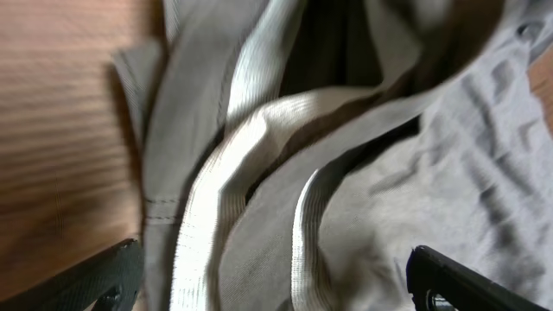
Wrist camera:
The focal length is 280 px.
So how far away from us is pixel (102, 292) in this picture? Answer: 7.5 cm.
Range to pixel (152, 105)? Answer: 11.3 cm.
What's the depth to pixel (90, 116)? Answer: 10.5 cm.
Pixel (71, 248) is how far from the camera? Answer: 10.2 cm.
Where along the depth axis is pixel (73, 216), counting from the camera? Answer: 10.2 cm.
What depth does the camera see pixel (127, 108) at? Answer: 11.2 cm.
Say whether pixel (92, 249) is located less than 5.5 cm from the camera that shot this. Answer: No.
